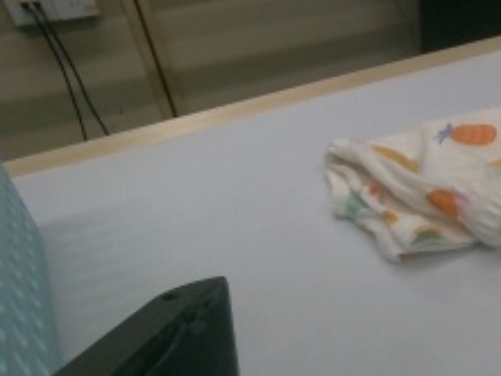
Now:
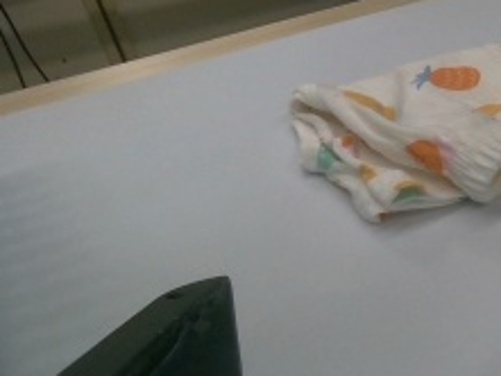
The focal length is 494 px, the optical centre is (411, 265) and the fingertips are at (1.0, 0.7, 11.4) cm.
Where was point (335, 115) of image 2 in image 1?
[364, 167]
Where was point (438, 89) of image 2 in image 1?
[457, 144]
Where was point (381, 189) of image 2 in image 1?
[402, 232]
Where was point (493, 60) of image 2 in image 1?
out of view
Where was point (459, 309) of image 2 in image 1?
[467, 340]
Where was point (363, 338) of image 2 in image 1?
[379, 363]
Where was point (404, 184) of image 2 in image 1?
[423, 228]
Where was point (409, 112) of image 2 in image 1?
[430, 164]
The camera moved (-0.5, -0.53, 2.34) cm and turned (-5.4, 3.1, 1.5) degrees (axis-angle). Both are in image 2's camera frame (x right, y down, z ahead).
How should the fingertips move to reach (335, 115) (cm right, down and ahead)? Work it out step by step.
Same point in image 1: (364, 167)
Lens distortion: small
With the camera's turn undone = (364, 167) rotated by (5.4, -3.1, -1.5) degrees = (332, 118)
Shift in x = 332 - 335 = -3 px, too small to triangulate
Depth by eye ~ 25.0 cm
Right of the camera = (x - centre x) * depth / focal length = (335 - 411) * 25.0 / 494 = -3.8 cm
Down from the camera = (y - centre y) * depth / focal length = (115 - 265) * 25.0 / 494 = -7.6 cm
From the fingertips = (right, down, depth) - fingertips = (-3.8, -7.6, 25.0) - (1.0, 0.7, 11.4) = (-4.8, -8.3, 13.6) cm
Would closing now pinch that exact spot? no
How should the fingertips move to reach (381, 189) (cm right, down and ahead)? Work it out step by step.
Same point in image 1: (402, 232)
Lens distortion: small
With the camera's turn undone = (402, 232) rotated by (5.4, -3.1, -1.5) degrees = (373, 185)
Shift in x = 373 - 381 = -8 px, too small to triangulate
Depth by eye ~ 21.3 cm
Right of the camera = (x - centre x) * depth / focal length = (381 - 411) * 21.3 / 494 = -1.3 cm
Down from the camera = (y - centre y) * depth / focal length = (189 - 265) * 21.3 / 494 = -3.3 cm
From the fingertips = (right, down, depth) - fingertips = (-1.3, -3.3, 21.3) - (1.0, 0.7, 11.4) = (-2.3, -4.0, 9.9) cm
Would closing now pinch that exact spot? no
